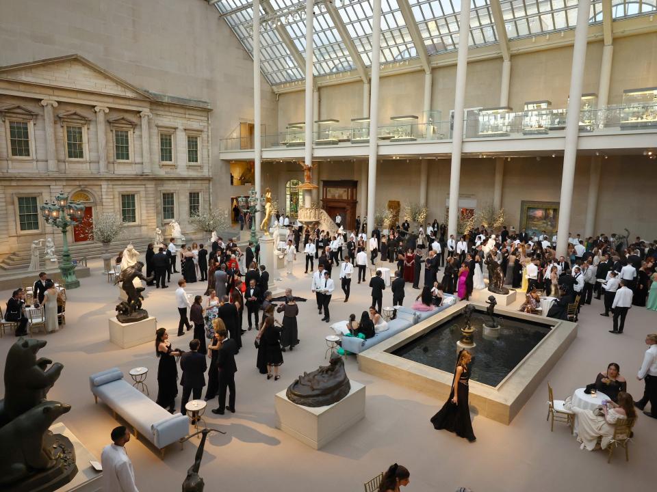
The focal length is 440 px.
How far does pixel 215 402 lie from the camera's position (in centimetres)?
754

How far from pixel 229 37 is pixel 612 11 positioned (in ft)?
76.7

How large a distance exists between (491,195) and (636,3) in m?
11.0

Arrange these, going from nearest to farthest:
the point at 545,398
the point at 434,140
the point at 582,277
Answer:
the point at 545,398 < the point at 582,277 < the point at 434,140

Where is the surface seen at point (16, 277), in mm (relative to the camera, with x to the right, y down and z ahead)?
(-10968, 1117, 15289)

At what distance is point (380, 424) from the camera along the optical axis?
6.98 meters

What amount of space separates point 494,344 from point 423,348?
1.86 meters

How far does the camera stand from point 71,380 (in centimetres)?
832

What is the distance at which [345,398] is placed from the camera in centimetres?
667

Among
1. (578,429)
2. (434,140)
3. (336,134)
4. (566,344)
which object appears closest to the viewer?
(578,429)

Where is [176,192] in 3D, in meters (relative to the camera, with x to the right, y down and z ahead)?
(-9.79, -3.45, 27.98)

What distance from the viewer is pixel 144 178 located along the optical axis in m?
25.5

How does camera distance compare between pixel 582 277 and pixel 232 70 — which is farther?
pixel 232 70

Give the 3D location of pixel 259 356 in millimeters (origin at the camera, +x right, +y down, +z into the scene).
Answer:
(-1371, 2203, 8680)

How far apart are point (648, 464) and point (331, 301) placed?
29.8 ft

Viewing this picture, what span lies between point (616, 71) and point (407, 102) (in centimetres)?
1178

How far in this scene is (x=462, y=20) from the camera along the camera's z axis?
61.4 feet

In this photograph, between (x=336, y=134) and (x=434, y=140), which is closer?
(x=434, y=140)

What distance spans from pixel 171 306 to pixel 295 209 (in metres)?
23.3

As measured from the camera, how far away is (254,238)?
1684 centimetres

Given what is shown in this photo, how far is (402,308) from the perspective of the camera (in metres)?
11.9

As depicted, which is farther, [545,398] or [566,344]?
[566,344]

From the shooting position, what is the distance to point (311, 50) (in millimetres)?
25297
